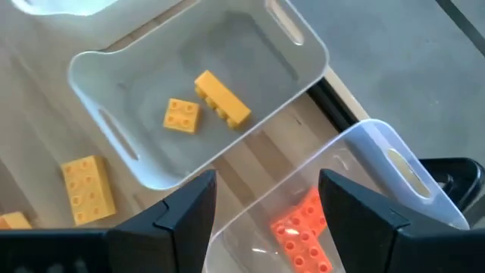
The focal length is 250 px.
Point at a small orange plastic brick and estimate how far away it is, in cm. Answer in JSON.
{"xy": [183, 112], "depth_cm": 26.0}
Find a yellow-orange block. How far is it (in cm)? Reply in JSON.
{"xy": [92, 202], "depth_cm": 24.3}
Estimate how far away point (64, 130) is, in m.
0.271
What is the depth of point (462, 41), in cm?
128.8
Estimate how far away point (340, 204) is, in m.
0.086
